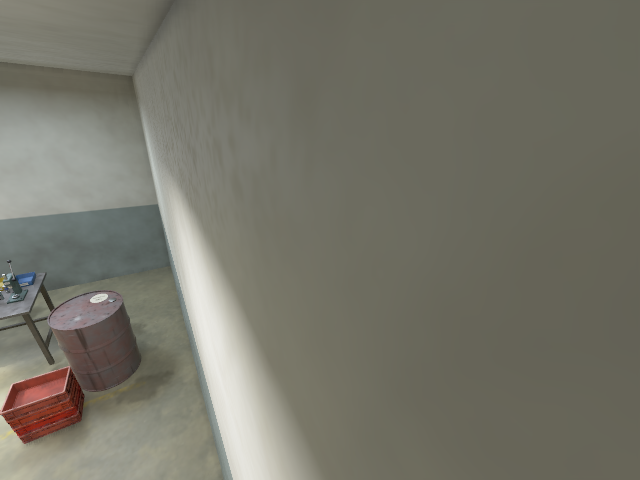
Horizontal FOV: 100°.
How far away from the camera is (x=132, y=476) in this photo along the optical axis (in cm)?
221.3

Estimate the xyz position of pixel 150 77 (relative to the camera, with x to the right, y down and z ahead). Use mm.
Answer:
(-699, -671, 1101)

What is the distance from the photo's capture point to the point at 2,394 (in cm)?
269.9

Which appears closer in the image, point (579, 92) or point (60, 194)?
point (579, 92)

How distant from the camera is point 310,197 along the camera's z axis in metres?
0.182

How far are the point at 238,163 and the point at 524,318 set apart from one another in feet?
0.962

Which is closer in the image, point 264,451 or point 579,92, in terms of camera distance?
point 579,92

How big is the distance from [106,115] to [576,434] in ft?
16.073

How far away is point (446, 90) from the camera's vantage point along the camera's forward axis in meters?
0.091

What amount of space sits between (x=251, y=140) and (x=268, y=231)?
8.9 centimetres

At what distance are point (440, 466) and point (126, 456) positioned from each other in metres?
3.330

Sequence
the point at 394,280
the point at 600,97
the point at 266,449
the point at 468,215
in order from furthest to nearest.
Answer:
the point at 266,449
the point at 394,280
the point at 468,215
the point at 600,97

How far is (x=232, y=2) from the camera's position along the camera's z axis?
9.22 inches

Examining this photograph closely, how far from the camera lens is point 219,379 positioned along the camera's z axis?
963 millimetres

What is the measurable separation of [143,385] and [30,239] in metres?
2.760

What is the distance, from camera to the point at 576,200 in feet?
0.225

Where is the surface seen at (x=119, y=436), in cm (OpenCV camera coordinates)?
(-184.8, 181.1, 245.8)

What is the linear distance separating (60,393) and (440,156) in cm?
347.2

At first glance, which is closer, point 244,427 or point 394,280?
point 394,280

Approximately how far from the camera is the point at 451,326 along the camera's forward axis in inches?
4.20

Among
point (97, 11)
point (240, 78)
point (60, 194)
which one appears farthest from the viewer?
point (60, 194)

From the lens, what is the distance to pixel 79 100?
11.134 ft

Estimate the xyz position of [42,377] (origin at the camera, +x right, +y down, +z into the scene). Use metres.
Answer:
(-2.552, 1.265, 2.453)
